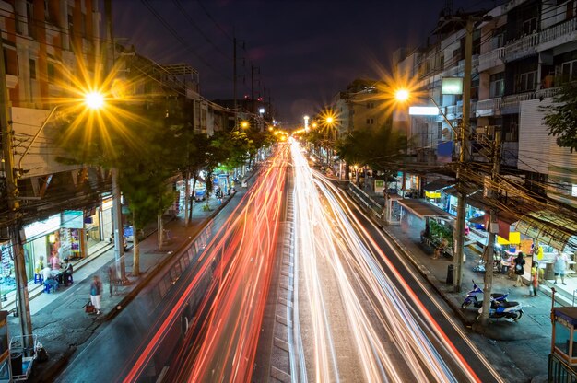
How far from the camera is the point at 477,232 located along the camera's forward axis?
23109 mm

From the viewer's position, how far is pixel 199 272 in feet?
64.6

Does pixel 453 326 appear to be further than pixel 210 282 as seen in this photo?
No

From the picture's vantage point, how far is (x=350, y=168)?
69.5m

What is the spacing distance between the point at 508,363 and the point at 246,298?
836 cm

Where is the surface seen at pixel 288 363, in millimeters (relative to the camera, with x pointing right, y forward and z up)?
(12, 11594, -4330)

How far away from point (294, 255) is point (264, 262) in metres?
2.10

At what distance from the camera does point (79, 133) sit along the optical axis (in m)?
17.5

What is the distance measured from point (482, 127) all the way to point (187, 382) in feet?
76.2

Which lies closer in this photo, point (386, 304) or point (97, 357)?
point (97, 357)

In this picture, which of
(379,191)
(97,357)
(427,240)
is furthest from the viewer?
(379,191)

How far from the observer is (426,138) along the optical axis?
40.8 m

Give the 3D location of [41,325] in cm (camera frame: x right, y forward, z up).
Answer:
(-782, 1455, -424)

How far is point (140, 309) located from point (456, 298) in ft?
37.5

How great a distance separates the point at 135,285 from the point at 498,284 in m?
14.5

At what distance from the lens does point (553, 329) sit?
10.7m

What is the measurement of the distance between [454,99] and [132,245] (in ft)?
82.6

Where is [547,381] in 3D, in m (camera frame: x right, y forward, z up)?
(6.06, 10.76, -4.45)

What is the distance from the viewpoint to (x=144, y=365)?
37.7 feet

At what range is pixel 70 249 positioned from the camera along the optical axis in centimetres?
2192

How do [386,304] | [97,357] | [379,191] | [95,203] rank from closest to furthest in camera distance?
[97,357], [386,304], [95,203], [379,191]

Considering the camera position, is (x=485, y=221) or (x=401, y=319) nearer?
(x=401, y=319)

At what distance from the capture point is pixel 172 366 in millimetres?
11125
